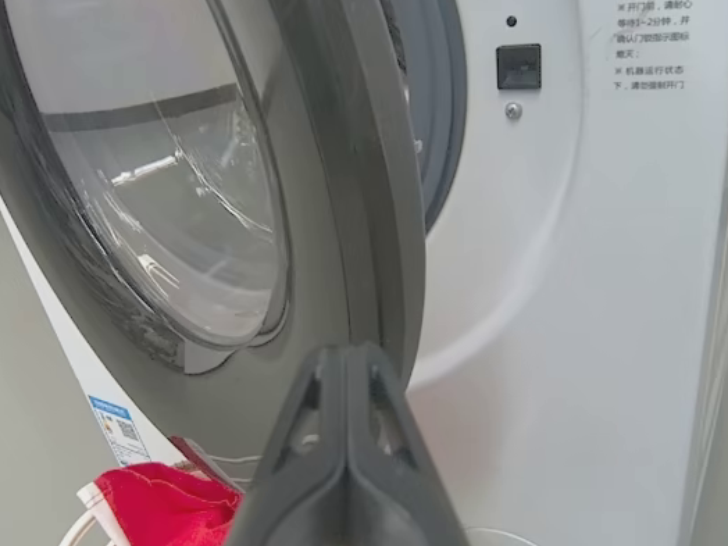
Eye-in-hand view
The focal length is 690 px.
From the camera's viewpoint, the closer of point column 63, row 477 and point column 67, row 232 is point column 67, row 232.
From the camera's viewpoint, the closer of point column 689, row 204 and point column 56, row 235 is point column 689, row 204.
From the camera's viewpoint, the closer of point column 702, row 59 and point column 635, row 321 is point column 702, row 59.
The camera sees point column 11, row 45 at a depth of 463 millimeters.
